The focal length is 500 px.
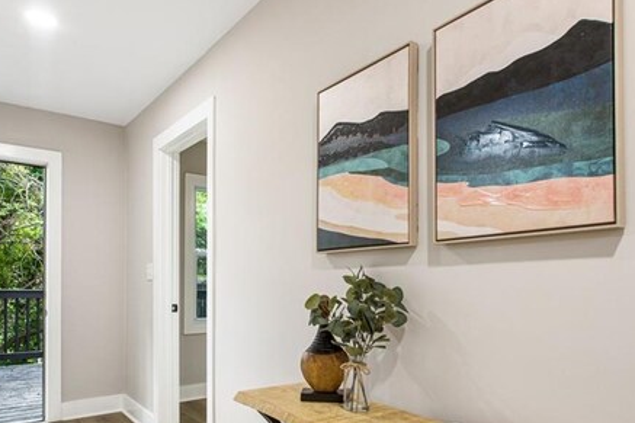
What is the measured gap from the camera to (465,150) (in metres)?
1.41

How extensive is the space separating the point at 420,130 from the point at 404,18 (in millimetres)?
403

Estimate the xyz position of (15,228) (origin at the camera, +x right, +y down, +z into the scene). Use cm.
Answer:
(-444, 26, 725)

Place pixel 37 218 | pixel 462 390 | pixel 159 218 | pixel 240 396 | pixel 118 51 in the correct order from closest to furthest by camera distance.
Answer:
pixel 462 390 < pixel 240 396 < pixel 118 51 < pixel 159 218 < pixel 37 218

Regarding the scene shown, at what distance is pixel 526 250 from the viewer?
1.29 metres

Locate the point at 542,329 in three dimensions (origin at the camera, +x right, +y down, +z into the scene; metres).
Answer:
(0.55, 0.29, 1.24)

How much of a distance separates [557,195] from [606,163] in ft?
0.40

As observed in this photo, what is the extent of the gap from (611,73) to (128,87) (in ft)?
10.5

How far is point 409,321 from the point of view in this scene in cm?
159

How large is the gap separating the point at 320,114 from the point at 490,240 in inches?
36.5

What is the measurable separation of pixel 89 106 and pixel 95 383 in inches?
88.5

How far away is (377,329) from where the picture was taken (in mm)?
1518

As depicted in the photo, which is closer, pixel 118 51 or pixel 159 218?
pixel 118 51

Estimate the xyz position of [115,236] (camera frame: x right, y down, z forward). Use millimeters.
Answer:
(-1746, 216, 4283)

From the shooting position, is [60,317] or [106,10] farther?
[60,317]

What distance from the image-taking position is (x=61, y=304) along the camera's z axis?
3.95m

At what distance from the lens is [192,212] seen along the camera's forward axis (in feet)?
15.5

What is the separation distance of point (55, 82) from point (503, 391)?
134 inches

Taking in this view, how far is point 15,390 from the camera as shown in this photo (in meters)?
4.89

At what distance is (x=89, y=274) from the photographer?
4.12m

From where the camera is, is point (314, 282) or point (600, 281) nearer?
point (600, 281)

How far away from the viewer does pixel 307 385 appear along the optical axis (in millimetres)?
1788

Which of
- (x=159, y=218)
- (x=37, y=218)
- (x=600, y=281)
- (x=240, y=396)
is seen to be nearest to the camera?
(x=600, y=281)
